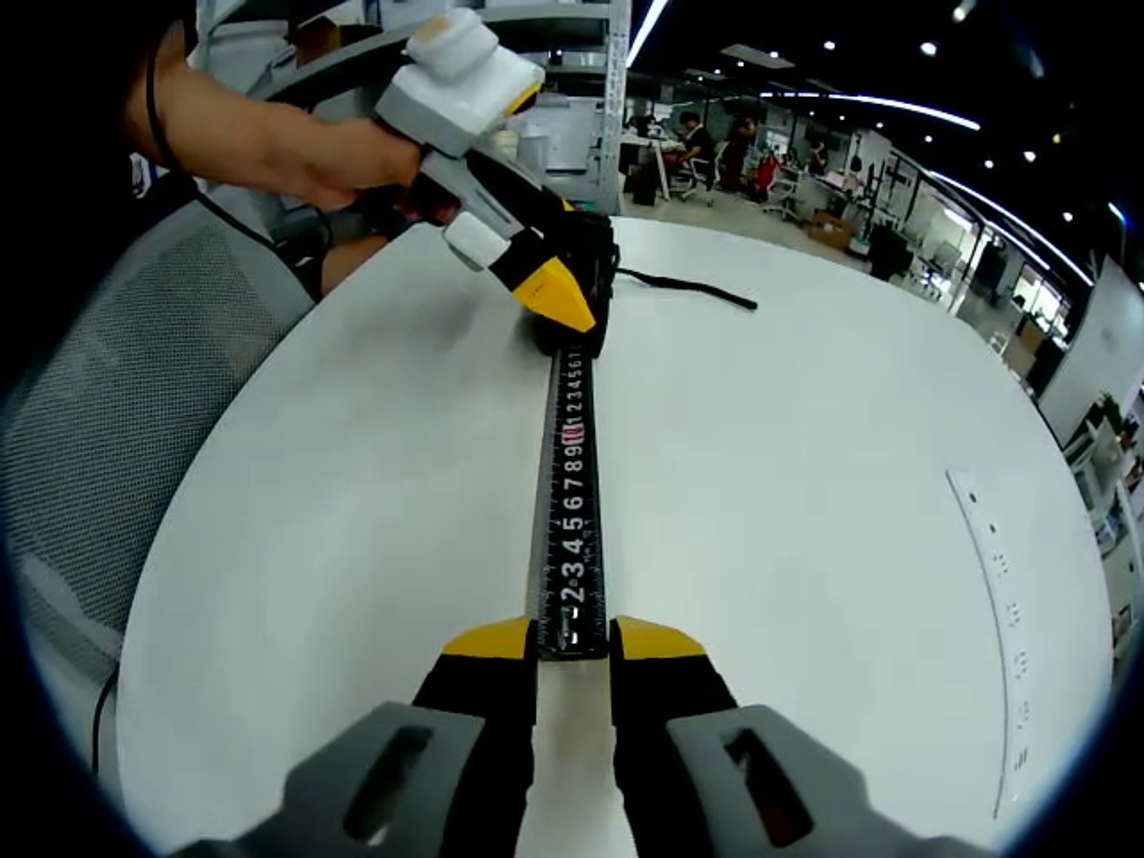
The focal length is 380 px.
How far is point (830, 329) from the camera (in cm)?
30.2
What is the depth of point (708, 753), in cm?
4.5
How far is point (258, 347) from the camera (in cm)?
26.4
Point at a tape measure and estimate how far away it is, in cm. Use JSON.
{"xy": [569, 612], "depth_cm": 12.0}
